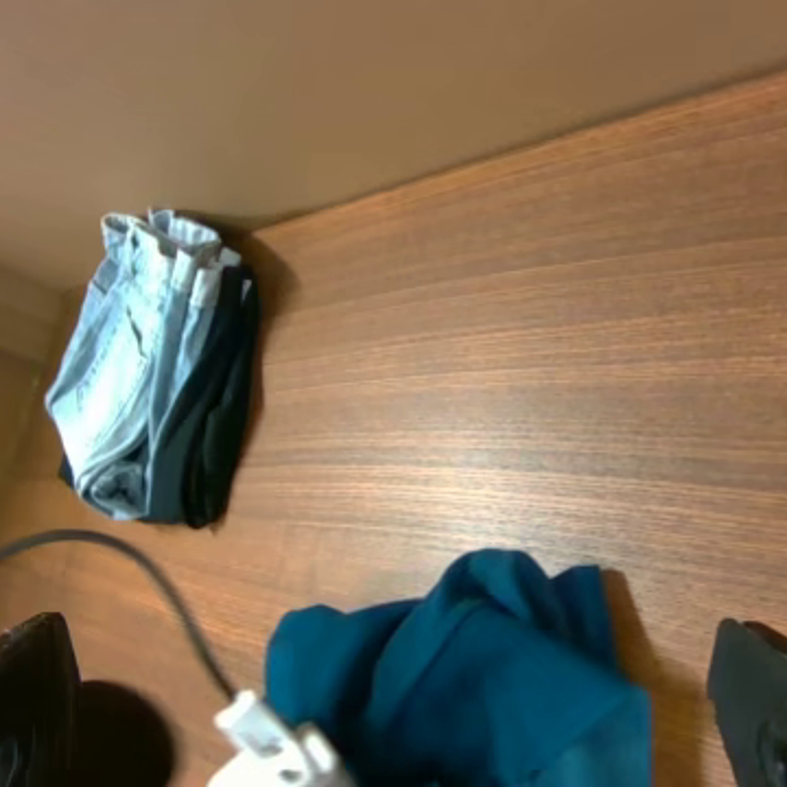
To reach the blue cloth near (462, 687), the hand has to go right.
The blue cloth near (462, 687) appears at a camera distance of 343mm.
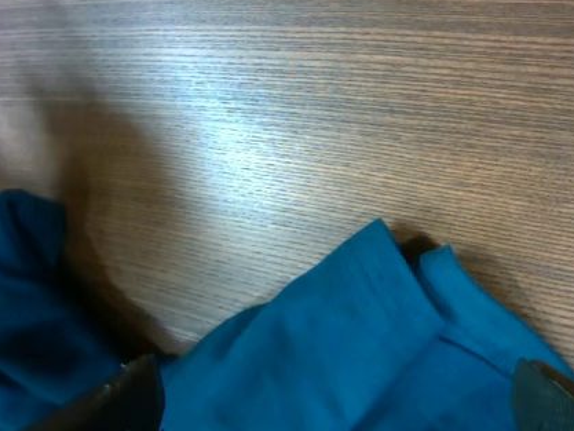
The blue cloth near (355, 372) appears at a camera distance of 195mm.
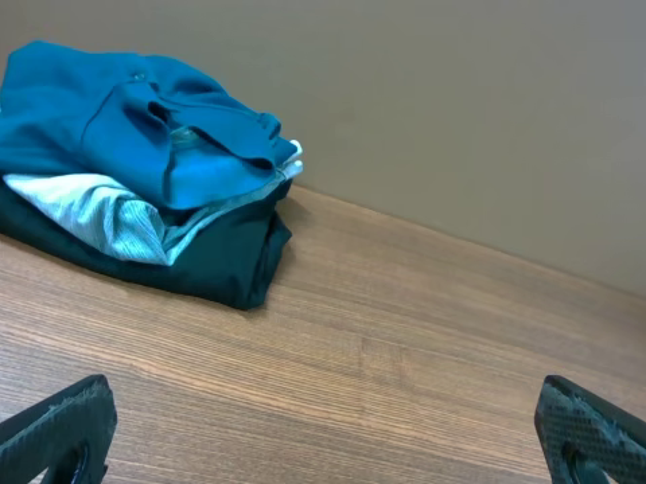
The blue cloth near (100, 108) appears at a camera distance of 377mm.
